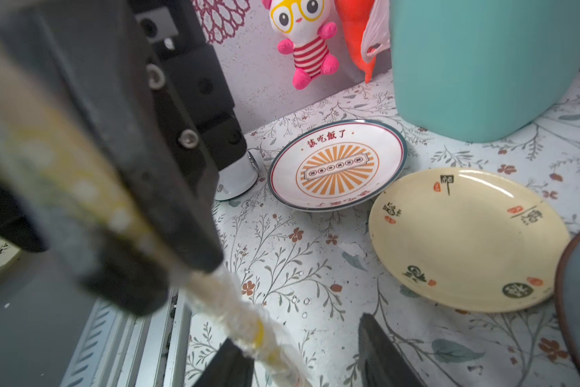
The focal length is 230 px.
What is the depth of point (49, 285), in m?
0.351
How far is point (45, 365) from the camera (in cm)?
25.2
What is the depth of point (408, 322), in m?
0.182
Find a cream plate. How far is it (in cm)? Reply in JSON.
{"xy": [470, 238], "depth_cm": 21.1}
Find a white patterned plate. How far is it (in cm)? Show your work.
Pixel: (340, 164)
Edges: (269, 185), (406, 145)
Apparent size = sqrt((406 - 269)^2 + (185 - 145)^2) = 143 px
Physical size: about 19.5 cm
Distance = focal length * physical size / apparent size = 230 * 19.5 / 143 = 31.4 cm
